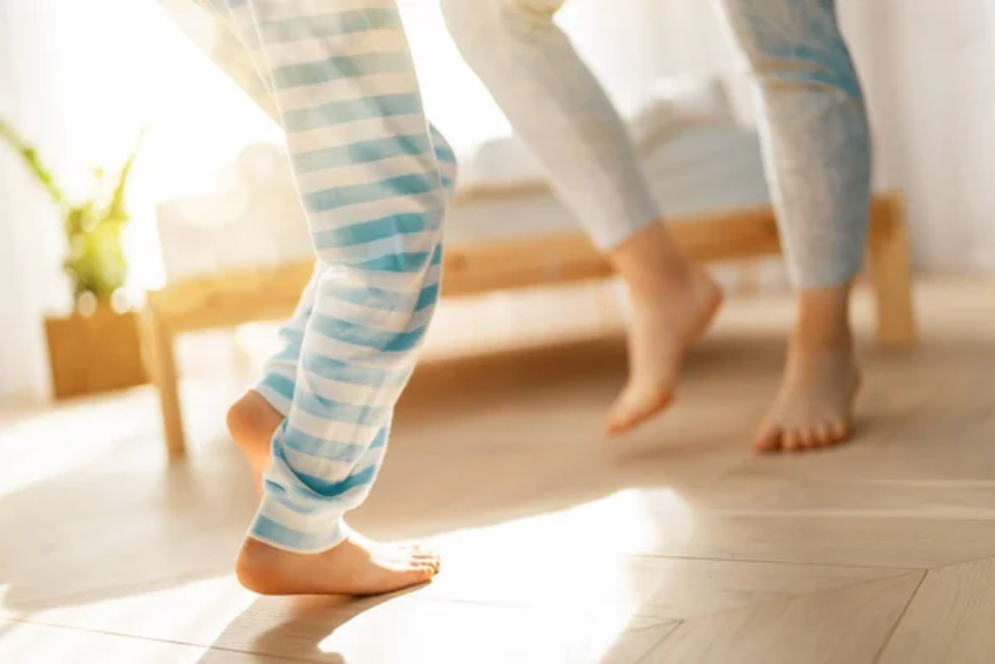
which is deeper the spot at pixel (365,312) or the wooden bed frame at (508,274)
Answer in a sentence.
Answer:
Between the wooden bed frame at (508,274) and the spot at pixel (365,312), the one that lies farther from the camera is the wooden bed frame at (508,274).
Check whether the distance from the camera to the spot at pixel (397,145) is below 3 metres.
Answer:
Yes.
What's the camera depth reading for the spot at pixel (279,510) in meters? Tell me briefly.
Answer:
The spot at pixel (279,510) sits 1.73 metres from the camera.
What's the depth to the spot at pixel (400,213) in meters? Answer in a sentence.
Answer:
By my estimate, the spot at pixel (400,213) is 1.70 metres from the camera.
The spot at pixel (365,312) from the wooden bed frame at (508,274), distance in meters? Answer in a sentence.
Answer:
The actual distance between the spot at pixel (365,312) and the wooden bed frame at (508,274) is close to 1.28 metres.
